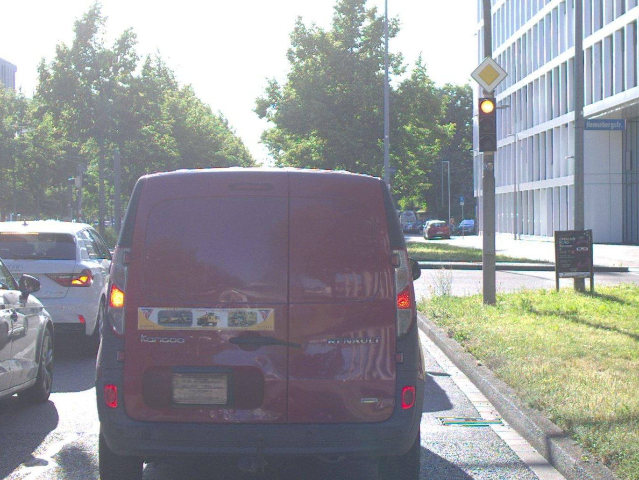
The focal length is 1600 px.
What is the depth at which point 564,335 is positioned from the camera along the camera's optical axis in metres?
18.3

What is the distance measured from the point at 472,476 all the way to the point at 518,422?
263 cm

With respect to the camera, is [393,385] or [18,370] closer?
[393,385]

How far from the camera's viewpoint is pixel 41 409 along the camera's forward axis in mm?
12578

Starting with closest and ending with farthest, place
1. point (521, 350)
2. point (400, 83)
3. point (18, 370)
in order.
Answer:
point (18, 370) < point (521, 350) < point (400, 83)

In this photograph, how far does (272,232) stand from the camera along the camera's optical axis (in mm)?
8237

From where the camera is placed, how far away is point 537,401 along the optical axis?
1215 centimetres

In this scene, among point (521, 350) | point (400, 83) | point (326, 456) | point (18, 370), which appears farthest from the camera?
point (400, 83)

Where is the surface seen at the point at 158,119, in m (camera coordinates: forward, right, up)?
(69.24, -6.97, 5.17)

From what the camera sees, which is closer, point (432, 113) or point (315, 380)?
point (315, 380)

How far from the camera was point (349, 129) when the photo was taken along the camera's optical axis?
6631cm

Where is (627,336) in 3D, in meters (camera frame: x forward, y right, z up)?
(18.64, 3.58, -1.11)

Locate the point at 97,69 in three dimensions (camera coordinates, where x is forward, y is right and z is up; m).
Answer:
(68.84, -9.54, 7.29)

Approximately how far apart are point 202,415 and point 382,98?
59.0 m

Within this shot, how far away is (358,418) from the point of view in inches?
324

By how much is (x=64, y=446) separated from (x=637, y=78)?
6569 centimetres

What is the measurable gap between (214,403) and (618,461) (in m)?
2.56

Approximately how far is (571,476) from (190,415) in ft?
8.65

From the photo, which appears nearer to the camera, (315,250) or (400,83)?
(315,250)

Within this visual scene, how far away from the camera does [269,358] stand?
27.0 feet

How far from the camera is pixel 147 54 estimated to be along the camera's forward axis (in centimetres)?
6970

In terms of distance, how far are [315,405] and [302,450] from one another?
0.76 feet

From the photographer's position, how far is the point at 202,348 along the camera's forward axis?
8.22 meters
